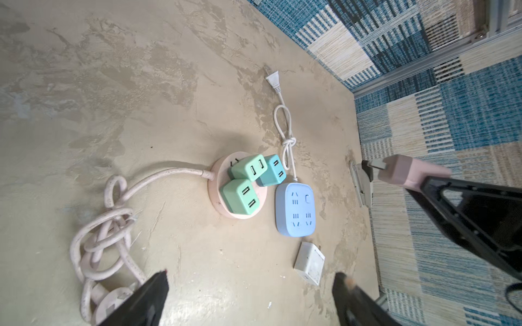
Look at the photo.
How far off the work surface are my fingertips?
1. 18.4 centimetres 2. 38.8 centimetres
1. 18.4 centimetres
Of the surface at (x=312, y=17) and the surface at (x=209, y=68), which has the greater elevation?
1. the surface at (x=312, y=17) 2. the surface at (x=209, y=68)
1. the surface at (x=312, y=17)
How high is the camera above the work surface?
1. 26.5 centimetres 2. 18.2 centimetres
1. 26.5 centimetres
